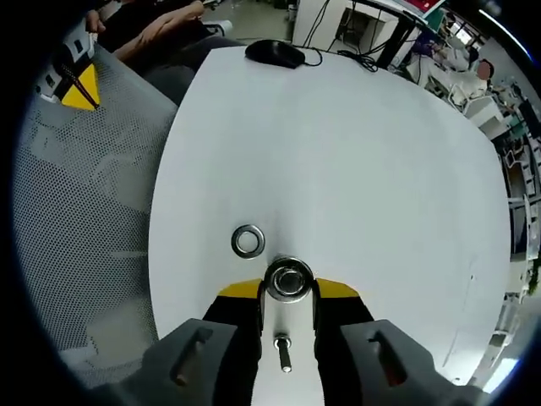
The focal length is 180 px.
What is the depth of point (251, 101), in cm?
22.5
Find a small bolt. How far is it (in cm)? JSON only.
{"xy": [282, 342], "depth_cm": 15.2}
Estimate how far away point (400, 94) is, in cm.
26.4
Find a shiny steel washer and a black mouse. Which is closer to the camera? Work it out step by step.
Shiny steel washer: at (250, 228), depth ≈ 18.8 cm
Black mouse: at (265, 51), depth ≈ 22.6 cm
Compare the depths: 18.8 < 22.6
Answer: shiny steel washer
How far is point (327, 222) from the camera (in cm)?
19.7
